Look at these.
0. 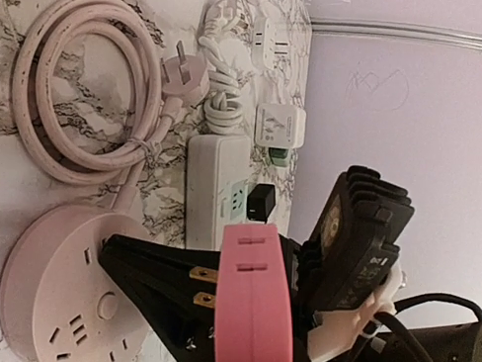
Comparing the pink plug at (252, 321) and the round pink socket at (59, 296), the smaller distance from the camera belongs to the pink plug.
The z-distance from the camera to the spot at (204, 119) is 299 mm.
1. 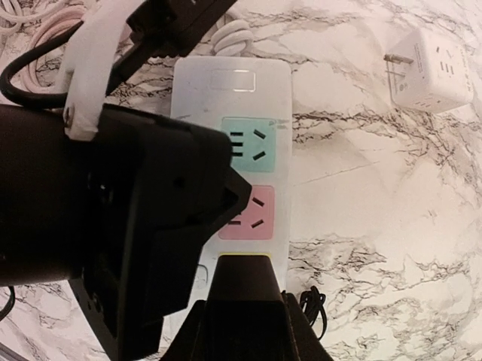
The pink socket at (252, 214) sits 158 mm from the camera.
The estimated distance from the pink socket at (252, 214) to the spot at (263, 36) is 144 mm.
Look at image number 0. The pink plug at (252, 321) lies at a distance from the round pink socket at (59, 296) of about 103 mm.
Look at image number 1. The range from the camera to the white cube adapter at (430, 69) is 140 mm.
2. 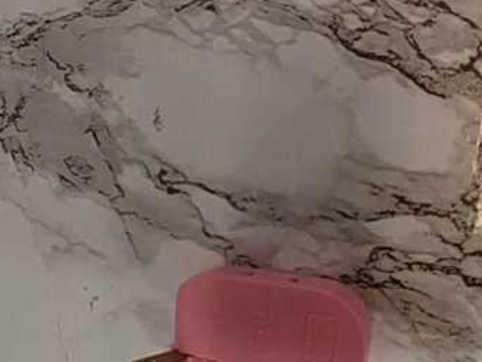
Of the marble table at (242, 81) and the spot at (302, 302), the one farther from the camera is the marble table at (242, 81).
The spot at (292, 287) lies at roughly 124 mm from the camera.
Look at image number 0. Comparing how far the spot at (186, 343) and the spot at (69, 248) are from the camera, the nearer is the spot at (69, 248).
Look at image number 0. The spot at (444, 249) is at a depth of 666 mm.
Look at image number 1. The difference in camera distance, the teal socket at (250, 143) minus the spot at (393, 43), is -39 mm.
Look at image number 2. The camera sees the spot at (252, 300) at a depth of 125 mm.
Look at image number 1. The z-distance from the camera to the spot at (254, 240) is 158 mm.
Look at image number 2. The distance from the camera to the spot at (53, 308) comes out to 168 mm.
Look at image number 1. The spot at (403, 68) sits 169 mm from the camera.
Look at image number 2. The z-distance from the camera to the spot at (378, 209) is 130 mm.
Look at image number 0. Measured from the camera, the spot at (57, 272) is 125 mm away.
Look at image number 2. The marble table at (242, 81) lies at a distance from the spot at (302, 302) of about 68 mm.
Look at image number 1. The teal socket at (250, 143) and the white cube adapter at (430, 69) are 147 mm apart.
